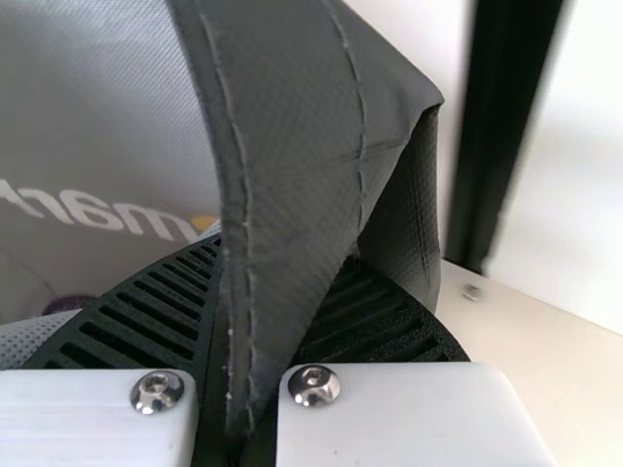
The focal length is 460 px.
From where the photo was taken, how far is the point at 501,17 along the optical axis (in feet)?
0.67

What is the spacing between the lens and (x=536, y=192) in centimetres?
28.0

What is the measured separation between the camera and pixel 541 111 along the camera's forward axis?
232 mm

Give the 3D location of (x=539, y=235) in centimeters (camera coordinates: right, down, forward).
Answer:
(15.4, 0.1, 31.2)

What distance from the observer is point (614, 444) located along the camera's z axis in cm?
31.1

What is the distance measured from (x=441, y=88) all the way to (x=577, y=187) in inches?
3.76

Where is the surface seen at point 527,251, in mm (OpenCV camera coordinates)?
(155, 13, 332)

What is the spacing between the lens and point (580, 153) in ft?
0.79

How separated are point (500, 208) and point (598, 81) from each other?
11.9 cm

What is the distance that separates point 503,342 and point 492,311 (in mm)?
26

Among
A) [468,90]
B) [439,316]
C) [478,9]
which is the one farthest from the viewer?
[439,316]

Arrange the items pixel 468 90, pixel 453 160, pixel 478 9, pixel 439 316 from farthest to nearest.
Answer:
pixel 439 316
pixel 453 160
pixel 468 90
pixel 478 9

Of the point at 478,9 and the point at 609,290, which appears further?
the point at 609,290

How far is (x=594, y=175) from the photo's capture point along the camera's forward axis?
246 mm

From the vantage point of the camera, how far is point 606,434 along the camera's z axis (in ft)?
1.03

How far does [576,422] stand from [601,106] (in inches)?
8.78

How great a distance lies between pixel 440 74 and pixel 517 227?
0.13 metres

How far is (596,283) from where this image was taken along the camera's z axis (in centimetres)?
31.7

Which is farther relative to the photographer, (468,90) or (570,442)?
(570,442)

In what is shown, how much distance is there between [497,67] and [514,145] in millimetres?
52

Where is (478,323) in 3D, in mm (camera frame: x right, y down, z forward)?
(133, 71, 368)

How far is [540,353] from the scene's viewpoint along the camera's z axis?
0.35 metres

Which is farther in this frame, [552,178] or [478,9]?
[552,178]
